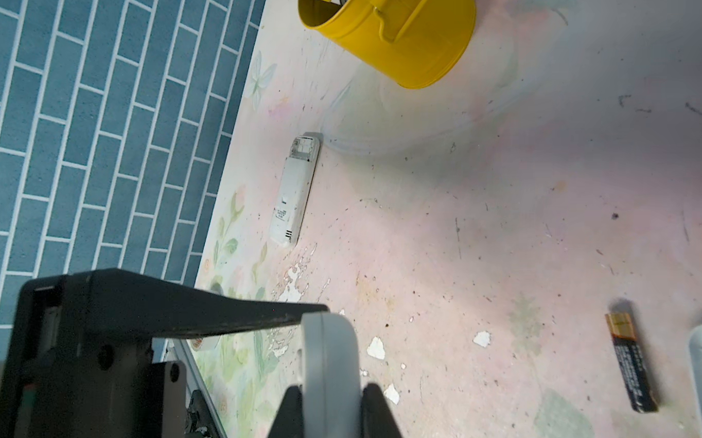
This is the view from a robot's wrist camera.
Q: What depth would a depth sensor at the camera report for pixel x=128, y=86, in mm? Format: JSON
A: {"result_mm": 590}
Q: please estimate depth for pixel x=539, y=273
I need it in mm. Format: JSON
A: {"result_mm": 230}
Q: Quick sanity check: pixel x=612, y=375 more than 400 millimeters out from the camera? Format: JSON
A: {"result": false}
